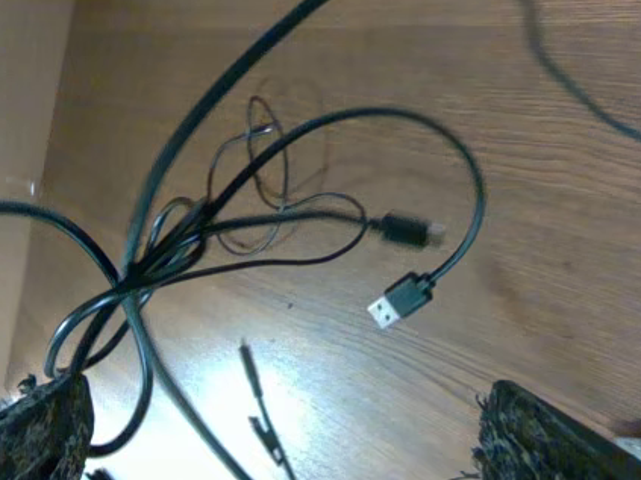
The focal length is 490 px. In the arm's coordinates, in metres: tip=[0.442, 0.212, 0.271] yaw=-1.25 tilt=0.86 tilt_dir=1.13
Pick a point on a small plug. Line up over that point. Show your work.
Small plug: pixel (406, 296)
Spot straight below the gripper: (581, 321)
Gap right in the image ≈ -0.041 m
Gap up in the image ≈ 0.017 m
Image right, in the arm's axes = (cos(yaw), sin(yaw)) = (cos(-1.25), sin(-1.25)) = (0.315, -0.949)
Image up, in the arm's axes = (-sin(yaw), cos(yaw)) = (0.949, 0.315)
Move = gap right × image right + gap up × image up = -0.041 × (0.315, -0.949) + 0.017 × (0.949, 0.315) = (0.003, 0.044) m
Goal = tip + move = (0.442, 0.212) + (0.003, 0.044) = (0.445, 0.256) m
Length of the move = √(0.003² + 0.044²) = 0.044 m
Lined up before moving (within 0.02 m)? 0.044 ≥ 0.02, so no
